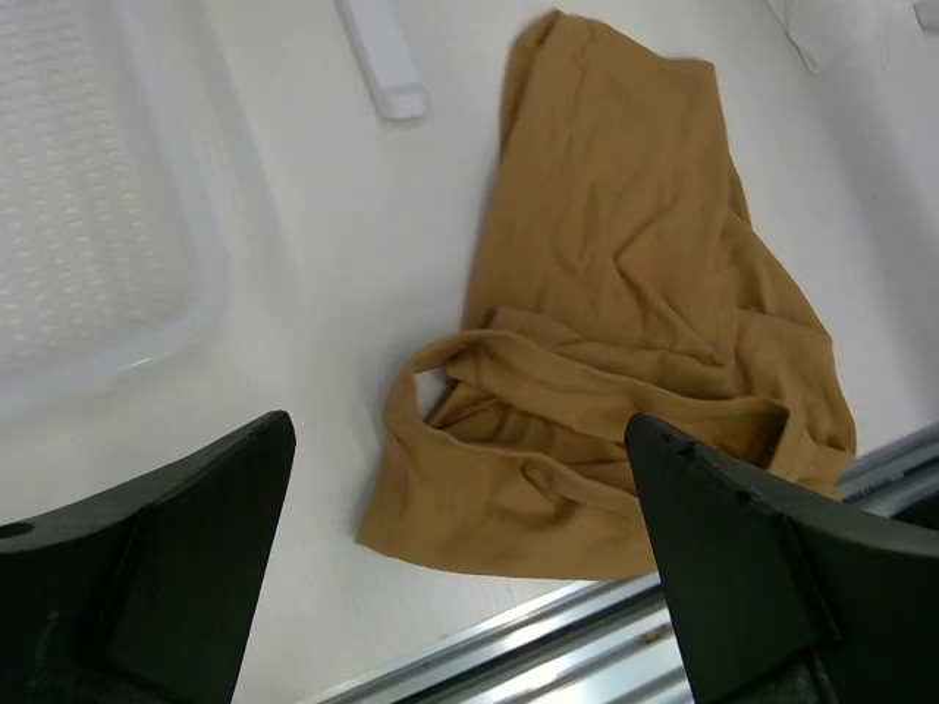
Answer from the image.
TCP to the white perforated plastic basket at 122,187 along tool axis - 220 mm.
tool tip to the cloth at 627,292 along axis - 210 mm.
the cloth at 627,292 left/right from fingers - 108 mm right.
